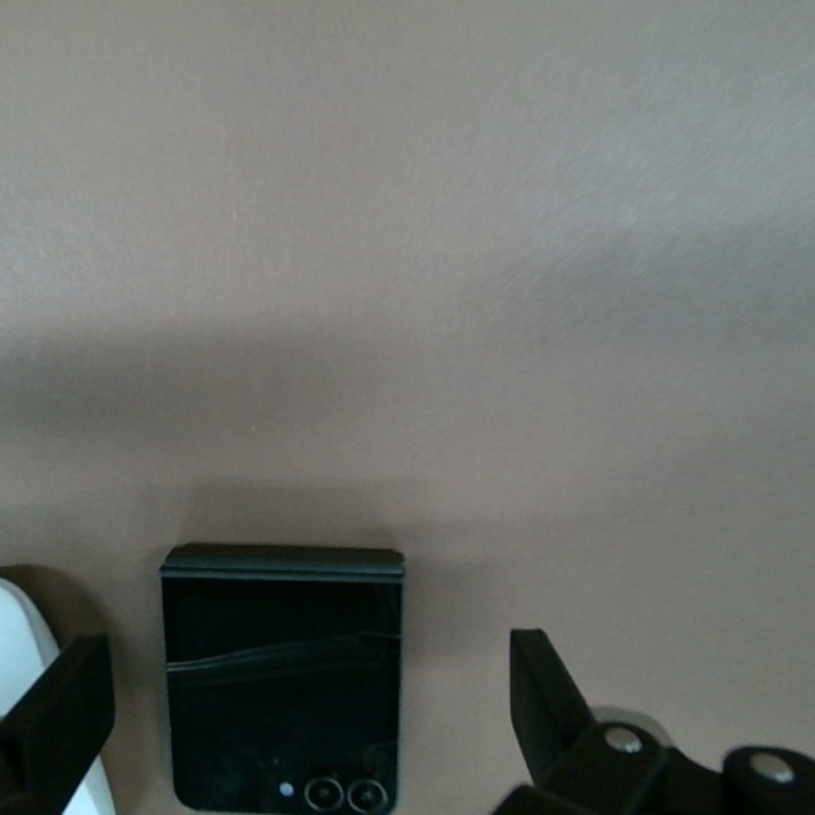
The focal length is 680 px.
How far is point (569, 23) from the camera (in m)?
0.18
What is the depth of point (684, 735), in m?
0.21
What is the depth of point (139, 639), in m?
0.22
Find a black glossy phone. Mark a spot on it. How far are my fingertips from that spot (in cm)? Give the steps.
Where the fingertips would meet: pixel (311, 644), depth ≈ 16.4 cm
Black glossy phone: pixel (284, 675), depth ≈ 20.1 cm
Ahead = object depth − fingertip depth = 20.1 − 16.4 = 3.7 cm
Right of the fingertips ≈ -1.1 cm
Down from the fingertips ≈ 2.3 cm
Distance = √(ahead² + right² + down²) = √(3.7² + (-1.1)² + 2.3²) = 4.5 cm
